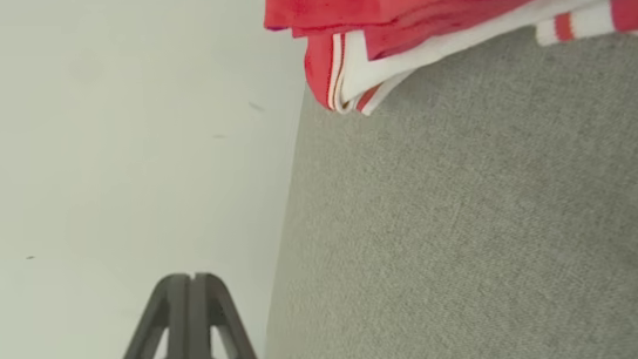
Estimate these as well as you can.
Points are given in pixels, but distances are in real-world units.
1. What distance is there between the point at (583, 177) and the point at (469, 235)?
~49 mm
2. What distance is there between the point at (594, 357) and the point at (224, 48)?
~466 mm
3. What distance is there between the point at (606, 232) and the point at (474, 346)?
~64 mm
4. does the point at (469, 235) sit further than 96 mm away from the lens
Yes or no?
Yes
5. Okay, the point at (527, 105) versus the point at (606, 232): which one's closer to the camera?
The point at (606, 232)
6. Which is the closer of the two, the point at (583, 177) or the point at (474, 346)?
The point at (583, 177)
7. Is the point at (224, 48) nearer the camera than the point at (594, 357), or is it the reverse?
The point at (594, 357)
